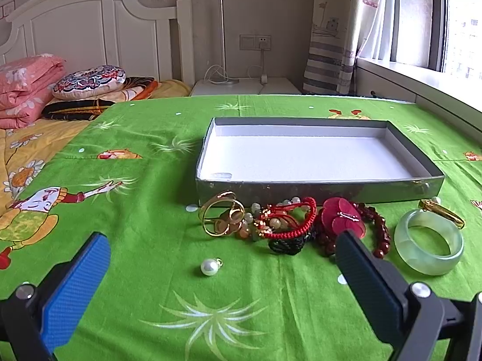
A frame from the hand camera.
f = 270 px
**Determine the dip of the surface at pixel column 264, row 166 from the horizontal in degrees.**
2°

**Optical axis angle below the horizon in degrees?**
34°

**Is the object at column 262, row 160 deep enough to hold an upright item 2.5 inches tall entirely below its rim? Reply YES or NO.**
NO

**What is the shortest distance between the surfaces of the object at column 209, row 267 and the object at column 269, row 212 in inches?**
1.7 inches

